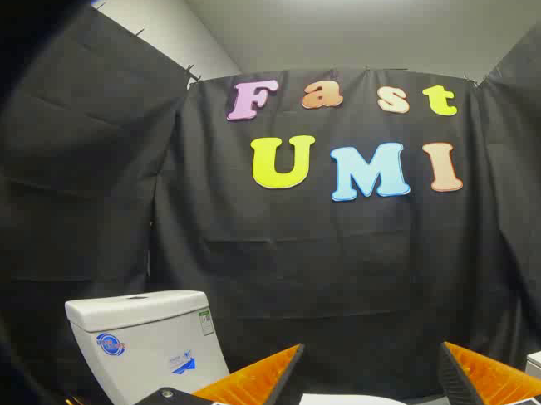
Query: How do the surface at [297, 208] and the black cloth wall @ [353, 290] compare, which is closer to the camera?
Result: black cloth wall @ [353, 290]
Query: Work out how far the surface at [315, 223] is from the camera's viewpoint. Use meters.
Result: 1.20
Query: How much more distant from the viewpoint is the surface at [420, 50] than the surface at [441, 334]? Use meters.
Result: 1.24
